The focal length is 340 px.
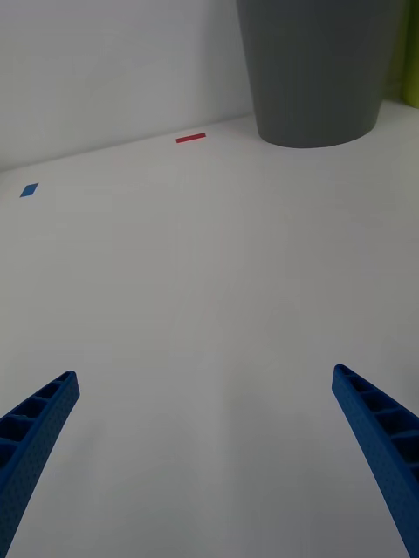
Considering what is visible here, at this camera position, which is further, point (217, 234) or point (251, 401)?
point (217, 234)

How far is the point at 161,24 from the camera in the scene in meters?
0.456

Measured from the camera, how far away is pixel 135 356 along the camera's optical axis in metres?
0.229

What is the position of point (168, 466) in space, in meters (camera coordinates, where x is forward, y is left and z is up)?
(0.174, 0.021, -0.095)

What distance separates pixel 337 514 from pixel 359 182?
0.297m

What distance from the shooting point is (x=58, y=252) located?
0.342 meters

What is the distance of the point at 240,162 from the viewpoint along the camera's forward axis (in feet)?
1.402

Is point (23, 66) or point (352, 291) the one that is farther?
point (23, 66)

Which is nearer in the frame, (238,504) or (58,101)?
(238,504)

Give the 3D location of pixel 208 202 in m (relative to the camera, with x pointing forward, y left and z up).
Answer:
(0.366, 0.000, 0.083)

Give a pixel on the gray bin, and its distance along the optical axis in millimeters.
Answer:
(313,70), 361 millimeters

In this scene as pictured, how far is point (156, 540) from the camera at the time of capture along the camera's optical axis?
0.152 meters

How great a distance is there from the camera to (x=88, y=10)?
436 mm

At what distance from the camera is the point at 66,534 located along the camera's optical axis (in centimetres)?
15.9

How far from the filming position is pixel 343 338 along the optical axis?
0.696 feet

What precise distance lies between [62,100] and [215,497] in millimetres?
545

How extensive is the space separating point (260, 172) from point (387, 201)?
14.5 centimetres

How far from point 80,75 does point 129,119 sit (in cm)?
8.6
